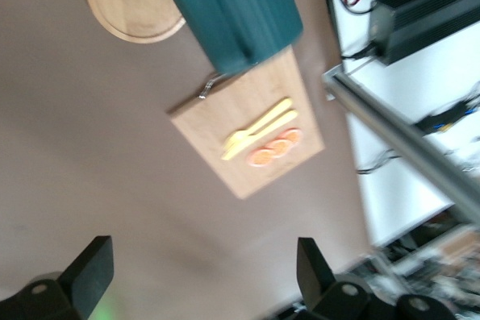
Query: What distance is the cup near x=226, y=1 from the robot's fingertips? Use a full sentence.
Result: Distance from the claw tips to the cup near x=226, y=1 is estimated at 16.4 cm.
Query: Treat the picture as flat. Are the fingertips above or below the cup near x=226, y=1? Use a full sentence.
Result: In the picture, the fingertips are below the cup near x=226, y=1.
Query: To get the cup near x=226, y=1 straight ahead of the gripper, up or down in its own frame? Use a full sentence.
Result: In gripper coordinates, pointing straight at the cup near x=226, y=1 requires the gripper to move up.
